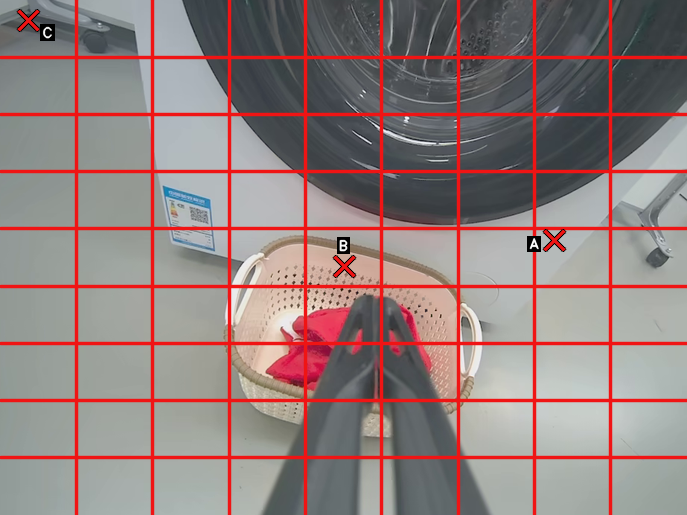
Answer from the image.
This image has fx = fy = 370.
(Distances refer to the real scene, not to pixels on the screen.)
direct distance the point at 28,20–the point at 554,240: 139.4cm.
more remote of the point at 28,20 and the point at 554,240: The point at 28,20.
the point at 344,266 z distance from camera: 51.2cm.
